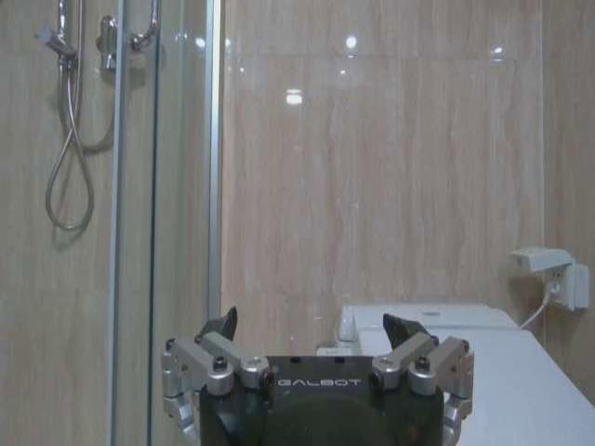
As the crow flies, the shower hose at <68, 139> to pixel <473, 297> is 129.4 cm.
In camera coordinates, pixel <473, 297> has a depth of 87.4 cm.
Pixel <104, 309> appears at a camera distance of 90.8 cm.
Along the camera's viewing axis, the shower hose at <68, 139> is 95.0 cm out.
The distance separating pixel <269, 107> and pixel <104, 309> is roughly 68.0 cm.
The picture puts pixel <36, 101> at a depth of 96.8 cm.
